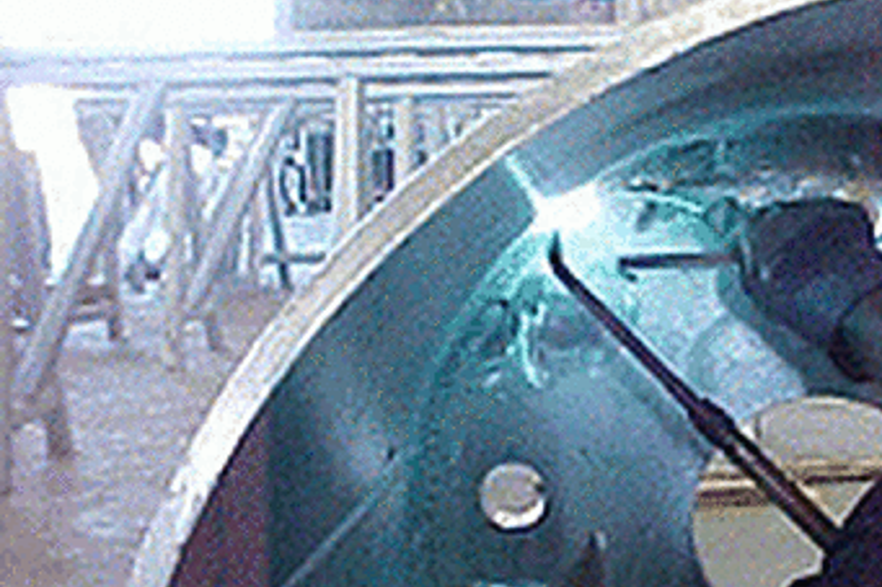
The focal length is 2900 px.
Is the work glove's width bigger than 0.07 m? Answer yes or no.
yes
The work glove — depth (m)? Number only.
2.58
